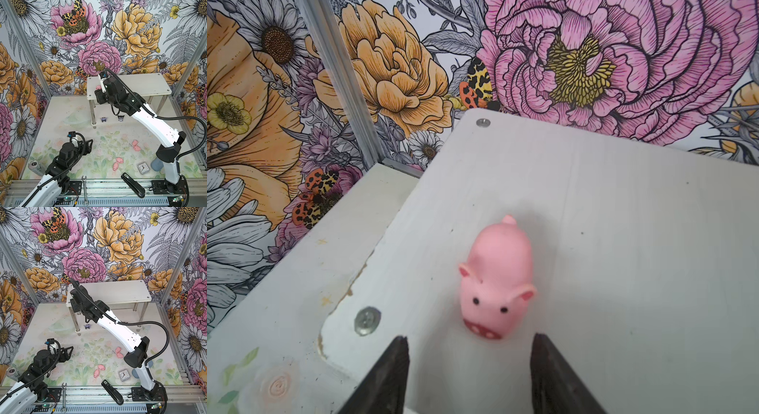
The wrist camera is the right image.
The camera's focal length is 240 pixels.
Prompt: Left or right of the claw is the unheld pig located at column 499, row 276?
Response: Right

